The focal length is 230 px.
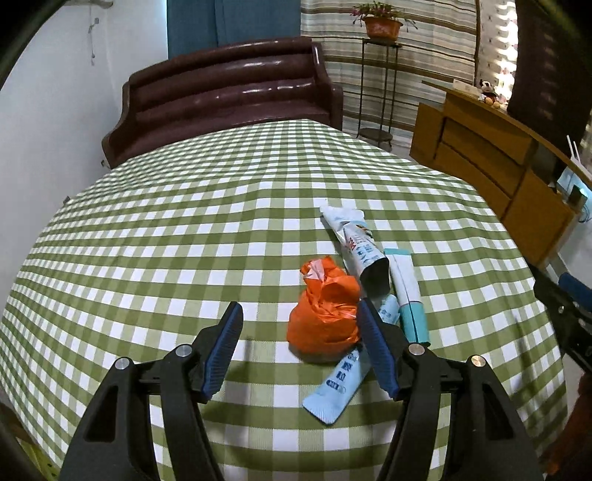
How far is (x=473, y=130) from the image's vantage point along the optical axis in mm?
858

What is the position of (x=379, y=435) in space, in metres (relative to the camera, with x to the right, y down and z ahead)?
(0.047, 0.109, 0.092)

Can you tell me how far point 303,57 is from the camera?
147.1 cm

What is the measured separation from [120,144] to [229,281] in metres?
1.953

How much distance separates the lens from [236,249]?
0.193m

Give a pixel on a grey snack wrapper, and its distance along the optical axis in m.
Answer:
(360, 248), 0.148 m

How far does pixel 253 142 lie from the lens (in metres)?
0.401

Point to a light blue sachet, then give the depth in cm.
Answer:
(339, 381), 11.0 cm

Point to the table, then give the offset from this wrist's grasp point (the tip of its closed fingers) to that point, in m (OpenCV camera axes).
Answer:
[184, 229], offset (-0.118, -0.054, 0.083)

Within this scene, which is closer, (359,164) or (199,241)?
(199,241)

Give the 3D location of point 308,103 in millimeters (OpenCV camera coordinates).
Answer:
(70, -1178, 1569)

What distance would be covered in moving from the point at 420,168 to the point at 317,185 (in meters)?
0.210

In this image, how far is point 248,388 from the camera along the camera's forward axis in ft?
0.382

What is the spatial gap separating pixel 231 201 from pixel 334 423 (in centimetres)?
22.6

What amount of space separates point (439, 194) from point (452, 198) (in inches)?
0.72

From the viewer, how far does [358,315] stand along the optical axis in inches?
4.29

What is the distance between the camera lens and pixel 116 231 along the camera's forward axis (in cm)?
21.8

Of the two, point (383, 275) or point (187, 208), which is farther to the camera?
point (187, 208)

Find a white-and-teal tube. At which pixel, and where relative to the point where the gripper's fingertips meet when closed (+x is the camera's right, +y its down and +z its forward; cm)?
(407, 292), offset (7.7, -0.4, 1.7)

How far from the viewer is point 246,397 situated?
0.112 m

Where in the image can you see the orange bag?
[326, 315]

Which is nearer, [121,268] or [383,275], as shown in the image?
[383,275]
